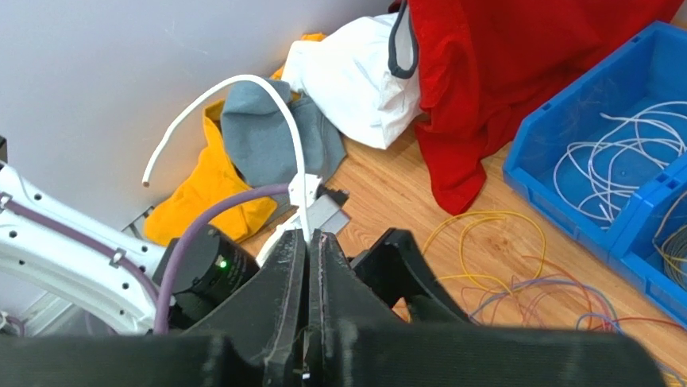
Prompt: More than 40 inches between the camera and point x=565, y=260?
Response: No.

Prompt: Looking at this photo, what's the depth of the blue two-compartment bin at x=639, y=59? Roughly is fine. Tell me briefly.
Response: Measured from the camera, the blue two-compartment bin at x=639, y=59 is 24 inches away.

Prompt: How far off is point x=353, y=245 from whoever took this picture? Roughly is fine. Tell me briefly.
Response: Measured from the camera, point x=353, y=245 is 28 inches away.

